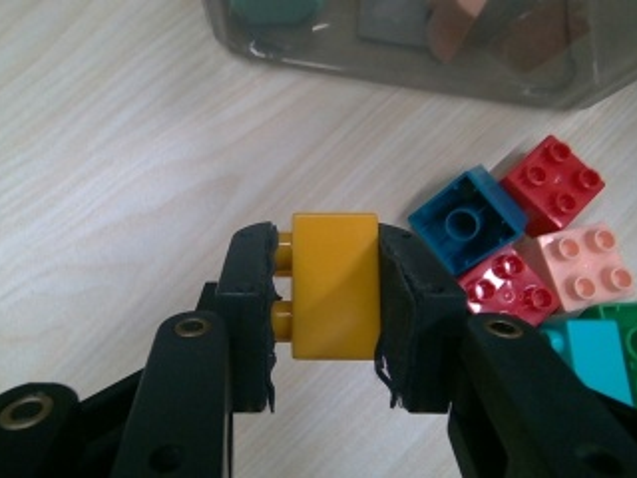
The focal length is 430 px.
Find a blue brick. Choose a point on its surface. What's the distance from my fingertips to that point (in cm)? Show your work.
Where the fingertips would meet: at (321, 268), depth ≈ 11.4 cm
Blue brick: at (470, 222), depth ≈ 17.8 cm
Ahead = object depth - fingertip depth = 17.8 - 11.4 = 6.4 cm
Right of the fingertips ≈ 6.8 cm
Down from the fingertips ≈ -1.5 cm
Straight-line distance = sqrt(ahead^2 + right^2 + down^2) = sqrt(6.4^2 + 6.8^2 + (-1.5)^2) = 9.5 cm
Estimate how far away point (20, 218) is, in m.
0.184
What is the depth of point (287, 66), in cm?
21.0
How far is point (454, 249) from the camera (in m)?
0.182
